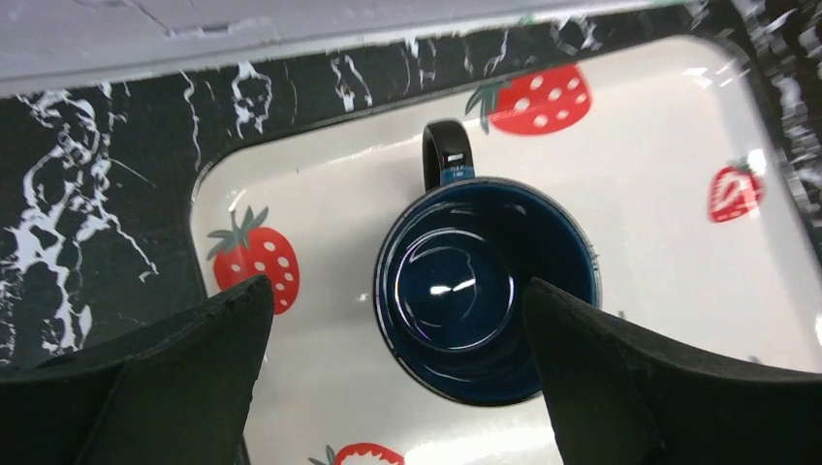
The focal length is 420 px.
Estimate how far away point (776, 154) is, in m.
0.27
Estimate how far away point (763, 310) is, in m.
0.25
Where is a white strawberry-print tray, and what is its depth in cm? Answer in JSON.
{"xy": [626, 131], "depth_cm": 26.1}
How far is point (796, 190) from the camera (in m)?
0.27
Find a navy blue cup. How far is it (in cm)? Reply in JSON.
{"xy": [484, 236], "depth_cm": 20.1}
